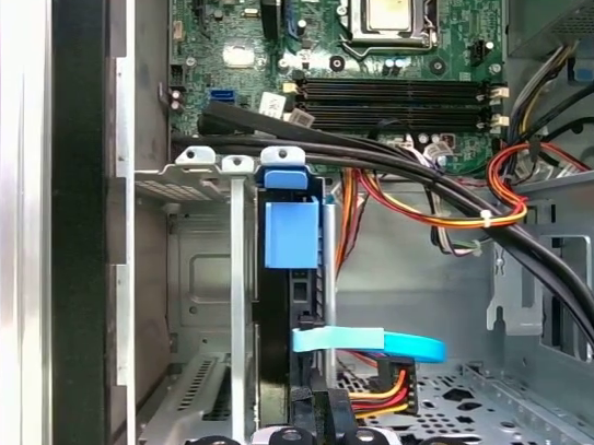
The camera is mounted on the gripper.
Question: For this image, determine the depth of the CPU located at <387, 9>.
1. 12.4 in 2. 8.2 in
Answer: 1

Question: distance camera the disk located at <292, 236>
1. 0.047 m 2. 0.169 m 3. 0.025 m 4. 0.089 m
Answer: 2

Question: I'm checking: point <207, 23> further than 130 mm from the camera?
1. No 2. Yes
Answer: 2

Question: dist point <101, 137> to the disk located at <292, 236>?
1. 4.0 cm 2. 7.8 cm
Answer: 2

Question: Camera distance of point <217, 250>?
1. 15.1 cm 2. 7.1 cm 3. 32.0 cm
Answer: 3

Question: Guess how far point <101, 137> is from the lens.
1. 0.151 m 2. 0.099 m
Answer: 1

